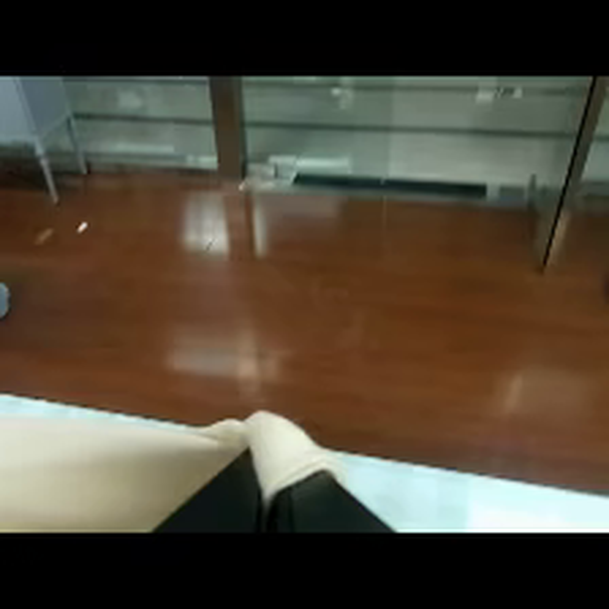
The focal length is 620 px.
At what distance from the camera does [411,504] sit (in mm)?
858

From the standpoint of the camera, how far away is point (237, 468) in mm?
169

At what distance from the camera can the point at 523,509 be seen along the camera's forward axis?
0.845 meters

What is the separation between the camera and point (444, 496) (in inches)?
34.10

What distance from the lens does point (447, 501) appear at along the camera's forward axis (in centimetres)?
85.8

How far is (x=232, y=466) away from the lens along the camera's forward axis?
0.559 feet

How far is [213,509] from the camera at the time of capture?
143 mm
